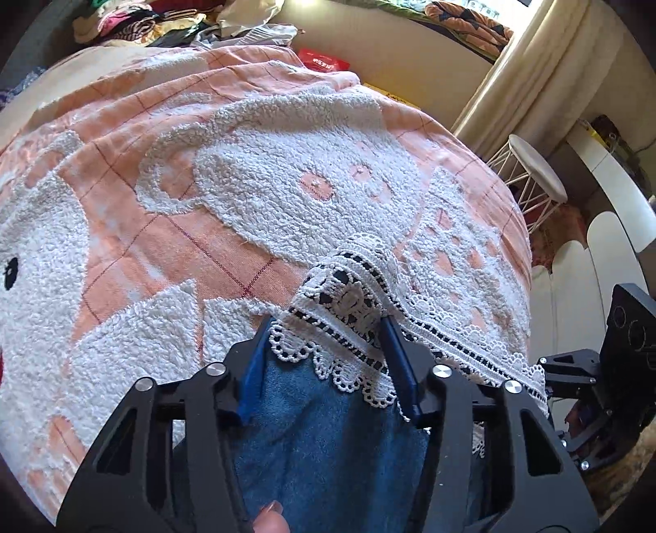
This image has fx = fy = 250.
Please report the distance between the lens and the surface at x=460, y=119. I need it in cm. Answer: 104.8 centimeters
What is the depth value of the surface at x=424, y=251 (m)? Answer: 0.168 meters
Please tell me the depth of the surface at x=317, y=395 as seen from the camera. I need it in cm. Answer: 9.1 centimeters
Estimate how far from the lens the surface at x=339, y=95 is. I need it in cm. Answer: 21.1 centimeters
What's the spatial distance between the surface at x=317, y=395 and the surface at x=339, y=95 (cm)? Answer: 24.9 centimeters
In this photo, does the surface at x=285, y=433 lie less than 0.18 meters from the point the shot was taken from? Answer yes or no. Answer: yes
